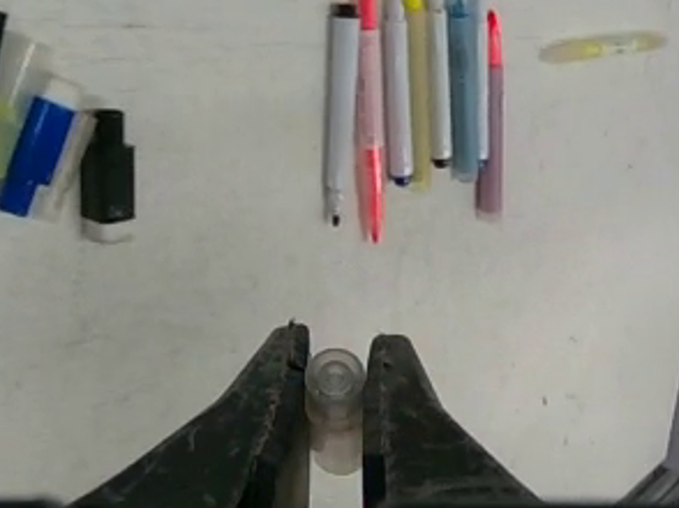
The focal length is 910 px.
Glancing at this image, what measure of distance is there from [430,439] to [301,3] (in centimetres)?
26.1

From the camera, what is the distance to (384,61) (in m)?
0.372

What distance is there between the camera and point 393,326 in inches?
16.93

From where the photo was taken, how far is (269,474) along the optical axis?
89 mm

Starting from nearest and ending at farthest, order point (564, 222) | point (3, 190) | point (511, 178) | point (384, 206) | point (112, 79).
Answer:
point (3, 190)
point (112, 79)
point (384, 206)
point (511, 178)
point (564, 222)

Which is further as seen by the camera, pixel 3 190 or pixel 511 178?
pixel 511 178

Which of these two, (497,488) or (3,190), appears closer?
(497,488)

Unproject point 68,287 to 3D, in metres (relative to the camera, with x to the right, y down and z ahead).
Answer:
(-0.084, 0.010, 0.285)

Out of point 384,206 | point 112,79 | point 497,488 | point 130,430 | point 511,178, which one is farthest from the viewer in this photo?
point 511,178

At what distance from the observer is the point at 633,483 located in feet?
2.578

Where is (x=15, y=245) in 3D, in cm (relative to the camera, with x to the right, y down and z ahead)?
(-9.4, -0.2, 26.7)

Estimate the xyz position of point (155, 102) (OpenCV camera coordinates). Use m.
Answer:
(-0.059, -0.048, 0.293)

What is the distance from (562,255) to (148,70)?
33.6 centimetres

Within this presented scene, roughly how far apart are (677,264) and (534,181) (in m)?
0.286

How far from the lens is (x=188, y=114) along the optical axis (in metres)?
0.304

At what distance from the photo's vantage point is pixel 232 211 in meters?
0.331

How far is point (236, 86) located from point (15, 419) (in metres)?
0.131

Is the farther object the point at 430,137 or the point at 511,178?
the point at 511,178

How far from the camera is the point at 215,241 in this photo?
328 mm

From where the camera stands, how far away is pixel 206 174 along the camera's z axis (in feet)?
1.041

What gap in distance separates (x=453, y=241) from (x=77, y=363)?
0.215 metres

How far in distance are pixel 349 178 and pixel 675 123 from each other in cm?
37.3

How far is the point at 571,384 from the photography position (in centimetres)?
61.4
